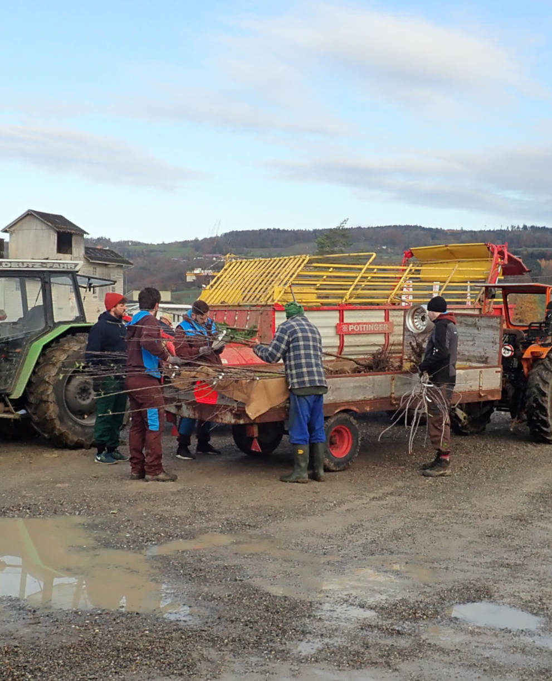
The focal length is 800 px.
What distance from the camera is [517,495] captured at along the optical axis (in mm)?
7781

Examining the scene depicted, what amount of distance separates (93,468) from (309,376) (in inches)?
103

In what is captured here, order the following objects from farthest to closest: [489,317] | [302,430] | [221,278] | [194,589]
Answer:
[221,278] > [489,317] > [302,430] > [194,589]

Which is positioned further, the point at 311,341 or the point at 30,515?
the point at 311,341

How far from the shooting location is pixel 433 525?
6641 millimetres

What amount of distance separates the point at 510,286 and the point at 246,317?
3741 millimetres

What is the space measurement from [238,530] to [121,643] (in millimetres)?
2257

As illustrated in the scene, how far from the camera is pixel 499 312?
39.2ft

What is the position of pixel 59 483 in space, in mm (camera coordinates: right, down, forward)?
(-2128, 1404, 7887)

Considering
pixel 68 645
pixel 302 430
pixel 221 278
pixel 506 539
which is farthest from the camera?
pixel 221 278

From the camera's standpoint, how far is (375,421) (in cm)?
1258

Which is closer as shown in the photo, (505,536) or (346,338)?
(505,536)

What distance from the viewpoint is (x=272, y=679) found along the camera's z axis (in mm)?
3826

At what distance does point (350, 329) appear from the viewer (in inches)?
411

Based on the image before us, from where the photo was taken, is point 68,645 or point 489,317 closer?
point 68,645

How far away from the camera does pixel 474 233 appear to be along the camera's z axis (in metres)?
31.4

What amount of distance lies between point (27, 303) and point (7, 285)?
32 cm

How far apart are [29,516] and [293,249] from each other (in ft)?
92.6

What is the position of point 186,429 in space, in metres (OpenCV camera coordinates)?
(-1.01, 1.01, 9.09)

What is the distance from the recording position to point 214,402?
26.9 feet

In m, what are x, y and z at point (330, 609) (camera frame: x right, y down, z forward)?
(0.32, 1.58, 4.71)

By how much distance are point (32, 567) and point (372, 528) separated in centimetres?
267

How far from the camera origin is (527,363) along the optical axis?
10.7 m
